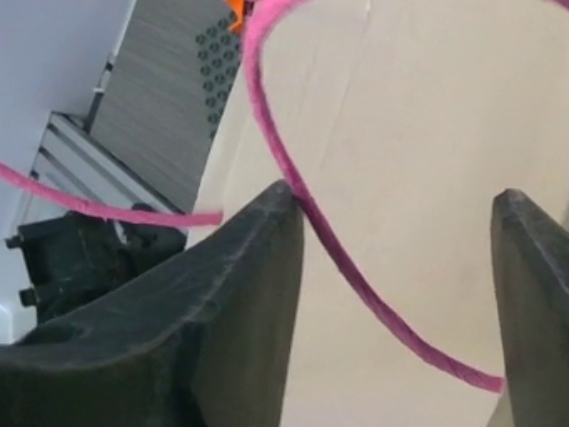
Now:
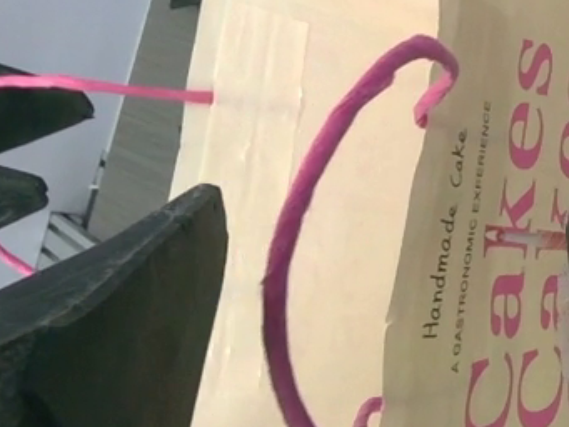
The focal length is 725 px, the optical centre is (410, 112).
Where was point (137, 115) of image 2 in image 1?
[151, 20]
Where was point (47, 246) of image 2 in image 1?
[46, 147]
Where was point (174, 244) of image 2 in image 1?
on the gripper
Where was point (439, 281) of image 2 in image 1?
out of view
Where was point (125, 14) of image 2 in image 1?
out of view
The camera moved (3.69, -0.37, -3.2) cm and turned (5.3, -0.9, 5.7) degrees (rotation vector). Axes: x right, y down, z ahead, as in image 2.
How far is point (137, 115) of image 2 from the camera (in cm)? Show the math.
Match in image 1: (151, 20)
Lens distortion: small
Corrected for the turn = (151, 20) rotated by (-5.3, 0.9, -5.7) degrees = (161, 113)
Parallax in x = 161 − 137 = 24 px
Pixels from centre = 161 − 410 = -249 px
Depth = (focal length × move right − pixels from centre × move ahead) / parallax = (725 × 3.69 − (-249) × (-3.2)) / 24 = (2675.25 − 796.8) / 24 = 1878.45 / 24 = 78.3 cm
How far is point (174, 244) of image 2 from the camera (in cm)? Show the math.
Match in image 1: it moves with the camera, so can't triangulate
Depth ≈ 11.4 cm
